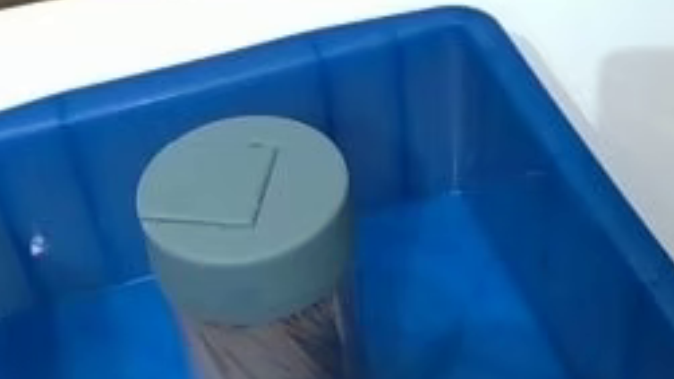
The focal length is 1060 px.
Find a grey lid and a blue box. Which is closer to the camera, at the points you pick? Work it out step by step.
Grey lid: pixel (248, 197), depth ≈ 23.5 cm
Blue box: pixel (527, 318), depth ≈ 30.7 cm
Compare the depths: 23.5 < 30.7
Answer: grey lid
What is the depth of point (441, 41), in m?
0.311
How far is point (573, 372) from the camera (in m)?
0.286
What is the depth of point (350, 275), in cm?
25.1
